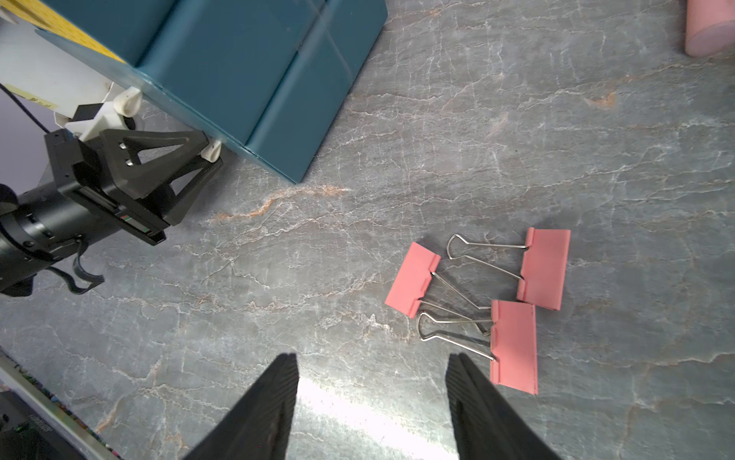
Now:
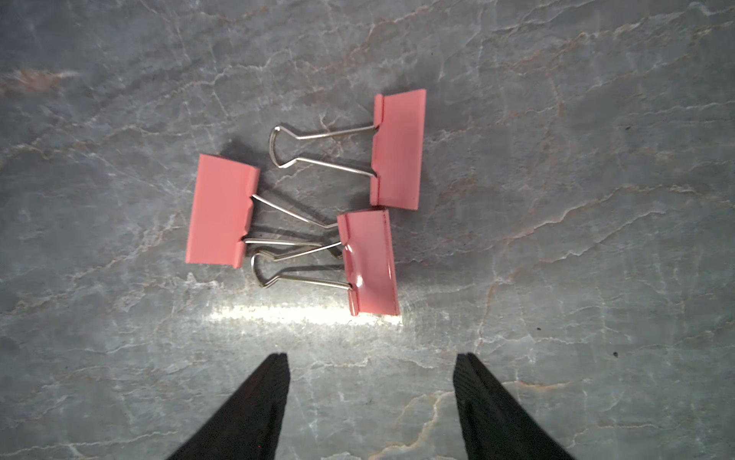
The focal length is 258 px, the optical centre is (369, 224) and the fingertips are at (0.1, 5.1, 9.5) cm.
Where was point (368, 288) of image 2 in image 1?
[510, 365]
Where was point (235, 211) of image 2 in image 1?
[421, 279]
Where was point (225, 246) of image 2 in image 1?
[408, 301]
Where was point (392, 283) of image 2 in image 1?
[533, 366]
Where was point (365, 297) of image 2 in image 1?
[506, 371]
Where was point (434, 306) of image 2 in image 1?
[567, 407]
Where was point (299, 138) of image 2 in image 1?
[468, 244]
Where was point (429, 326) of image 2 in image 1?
[561, 427]
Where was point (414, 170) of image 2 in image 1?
[557, 282]
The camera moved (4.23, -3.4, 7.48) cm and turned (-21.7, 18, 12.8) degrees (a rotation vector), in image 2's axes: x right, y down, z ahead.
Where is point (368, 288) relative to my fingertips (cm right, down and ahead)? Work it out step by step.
In image 1: (510, 365)
Lens distortion: small, but non-square pixels can throw off triangulation
Depth by eye ≈ 13.1 cm
Right of the camera ≈ 0.0 cm
Down from the camera ≈ 3.1 cm
Offset = (right, down, depth) − fingertips = (0.0, 3.1, 13.1) − (0.1, 5.1, 9.5) = (-0.1, -2.0, 3.6) cm
Would the fingertips close on that exact spot? no
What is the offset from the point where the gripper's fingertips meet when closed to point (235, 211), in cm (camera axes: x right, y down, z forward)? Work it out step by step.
In image 1: (421, 279)
Lens distortion: small
With the camera's turn undone = (421, 279) rotated by (21.7, -18, -12.8) degrees = (338, 176)
Shift in x = 338 − 235 = 103 px
Pixels from centre = 338 − 369 = -31 px
Depth = (focal length × move right − pixels from centre × move ahead) / shift = (258 × 4.23 − (-31) × 7.48) / 103 = (1091.34 − (-231.88)) / 103 = 1323.22 / 103 = 12.8 cm
Right of the camera = (x − centre x) × depth / focal length = (235 − 369) × 12.8 / 258 = -6.6 cm
Down from the camera = (y − centre y) × depth / focal length = (211 − 224) × 12.8 / 258 = -0.6 cm
Offset = (right, down, depth) − fingertips = (-6.6, -0.6, 12.8) − (0.1, 5.1, 9.5) = (-6.7, -5.7, 3.3) cm
Would the fingertips close on that exact spot? no
